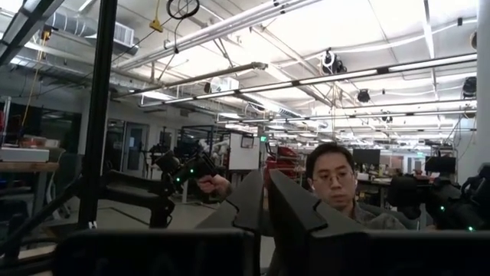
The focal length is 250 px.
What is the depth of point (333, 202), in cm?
90.3
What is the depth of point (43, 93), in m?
4.22
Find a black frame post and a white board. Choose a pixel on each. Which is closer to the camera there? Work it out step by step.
Black frame post: at (102, 62), depth ≈ 73.1 cm
White board: at (243, 156), depth ≈ 560.3 cm
Comparison: 73.1 < 560.3
Closer: black frame post
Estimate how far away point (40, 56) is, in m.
4.06
